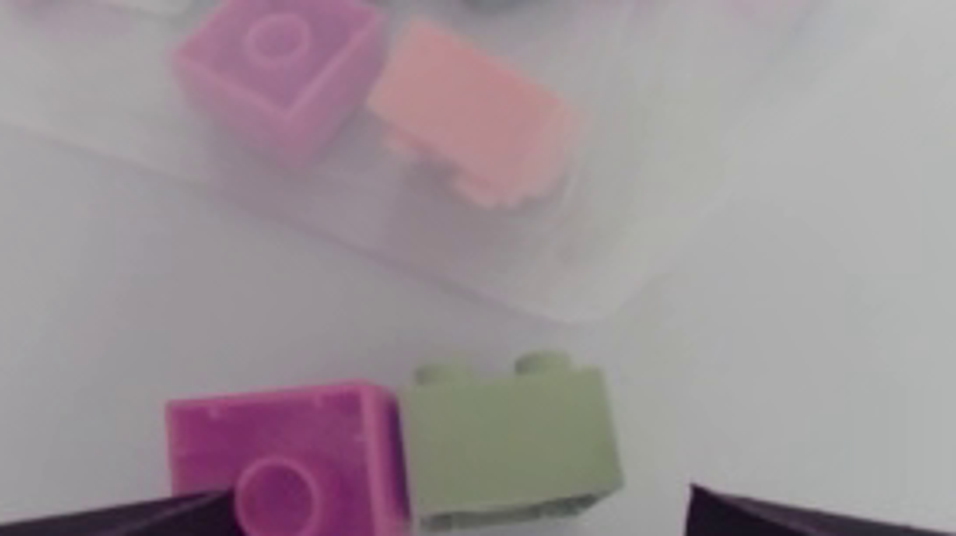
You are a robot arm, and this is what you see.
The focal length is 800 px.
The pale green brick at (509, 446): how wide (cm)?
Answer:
Maybe 1.8 centimeters.
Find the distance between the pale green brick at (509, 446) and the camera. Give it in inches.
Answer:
Roughly 3.9 inches.
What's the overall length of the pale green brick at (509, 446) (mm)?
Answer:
It comes to about 27 millimeters.
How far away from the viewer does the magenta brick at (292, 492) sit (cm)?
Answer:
It's about 10.3 centimeters away.
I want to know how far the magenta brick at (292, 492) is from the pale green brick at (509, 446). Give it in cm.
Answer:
~3.0 centimeters
